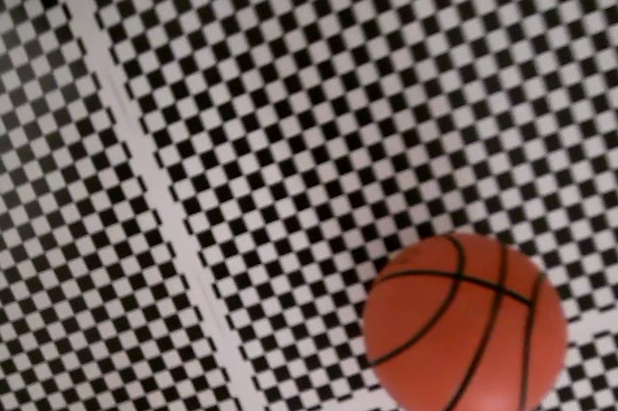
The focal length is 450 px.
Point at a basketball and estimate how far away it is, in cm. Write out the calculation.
Position in the image: (466, 331)
Edge pixels: (363, 332), (566, 332)
Apparent size = 566 − 363 = 203 px
Real size ≈ 5.7 cm
Depth = focal length × real size / apparent size = 450 × 5.7 / 203 = 12.6 cm
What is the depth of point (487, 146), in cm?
16.6
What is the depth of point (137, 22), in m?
0.163
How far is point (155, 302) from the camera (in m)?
0.182
